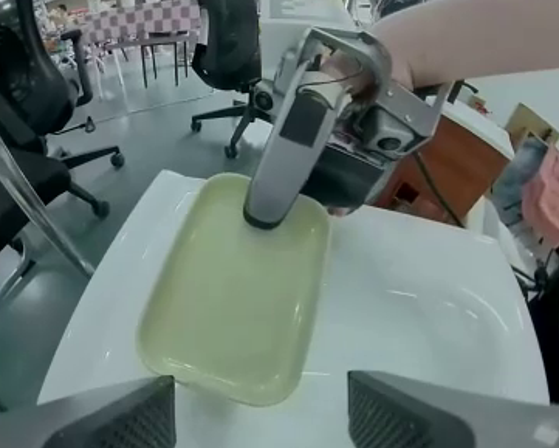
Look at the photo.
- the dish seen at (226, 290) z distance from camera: 12 cm
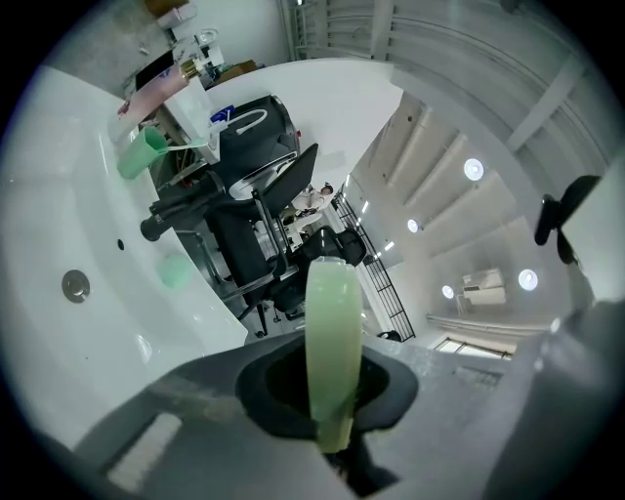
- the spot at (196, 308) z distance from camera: 25 cm
